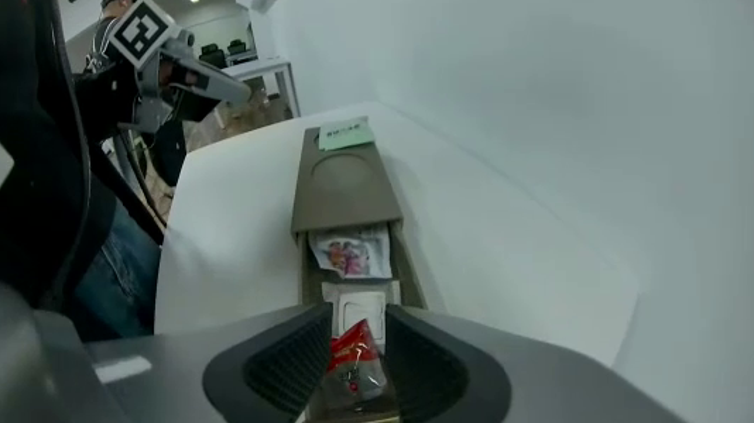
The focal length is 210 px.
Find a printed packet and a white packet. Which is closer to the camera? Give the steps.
Printed packet: at (352, 254), depth: about 23.2 cm
White packet: at (352, 306), depth: about 19.7 cm
Depths: 19.7 < 23.2
Answer: white packet
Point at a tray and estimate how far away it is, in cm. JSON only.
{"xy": [342, 181], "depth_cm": 26.3}
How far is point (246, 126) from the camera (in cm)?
250.1
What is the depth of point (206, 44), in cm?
309.2
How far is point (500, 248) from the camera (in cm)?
25.5
